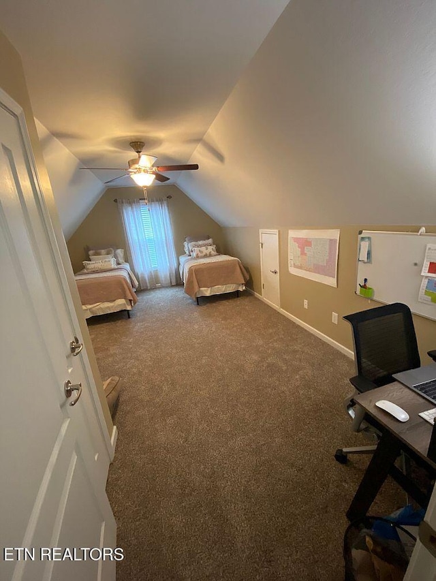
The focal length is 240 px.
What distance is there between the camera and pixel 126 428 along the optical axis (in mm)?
1856

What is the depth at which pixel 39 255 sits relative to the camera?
3.14 feet

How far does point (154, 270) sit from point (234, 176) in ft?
11.1

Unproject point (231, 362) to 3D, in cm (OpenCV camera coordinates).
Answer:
(15, 79, 259)

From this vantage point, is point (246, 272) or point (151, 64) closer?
point (151, 64)

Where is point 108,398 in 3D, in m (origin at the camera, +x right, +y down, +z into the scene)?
(-0.91, 0.90, 1.95)

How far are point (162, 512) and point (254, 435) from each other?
0.72 meters

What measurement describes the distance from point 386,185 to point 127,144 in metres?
2.59

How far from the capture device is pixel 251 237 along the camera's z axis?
4.38 m

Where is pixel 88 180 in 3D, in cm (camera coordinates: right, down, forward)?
(-202, -173, 370)

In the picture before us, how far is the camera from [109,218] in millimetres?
5289

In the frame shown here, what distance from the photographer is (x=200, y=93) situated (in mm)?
1812

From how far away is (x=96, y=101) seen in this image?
1757mm

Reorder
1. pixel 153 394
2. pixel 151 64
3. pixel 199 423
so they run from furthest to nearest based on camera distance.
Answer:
pixel 153 394, pixel 199 423, pixel 151 64

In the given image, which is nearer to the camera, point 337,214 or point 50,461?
point 50,461

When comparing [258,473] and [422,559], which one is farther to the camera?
[258,473]

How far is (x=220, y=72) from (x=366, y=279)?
6.56ft

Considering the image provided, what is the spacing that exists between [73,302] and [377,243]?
2.32 m

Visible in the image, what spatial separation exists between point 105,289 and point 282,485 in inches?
140

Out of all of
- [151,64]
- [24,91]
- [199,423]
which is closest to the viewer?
[24,91]

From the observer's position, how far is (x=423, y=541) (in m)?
0.53

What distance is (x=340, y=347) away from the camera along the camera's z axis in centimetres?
258

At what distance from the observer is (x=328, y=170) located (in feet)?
6.02
